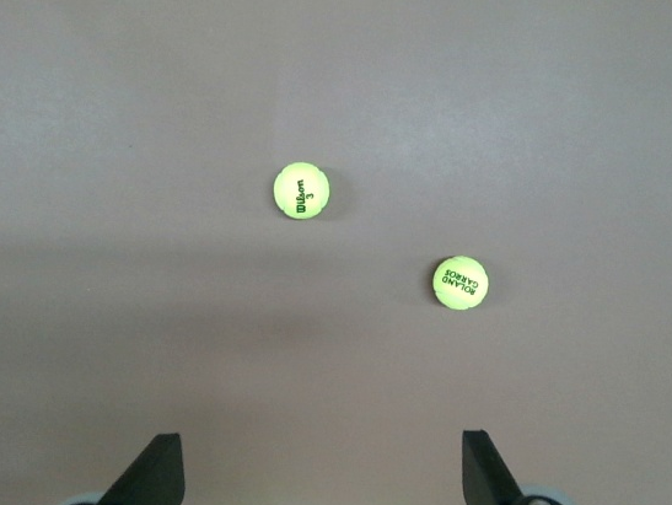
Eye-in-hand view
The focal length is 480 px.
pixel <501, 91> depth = 0.598m
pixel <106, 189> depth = 0.639m
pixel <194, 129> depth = 0.623m
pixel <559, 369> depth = 0.644m
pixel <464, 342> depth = 0.646m
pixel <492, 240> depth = 0.624m
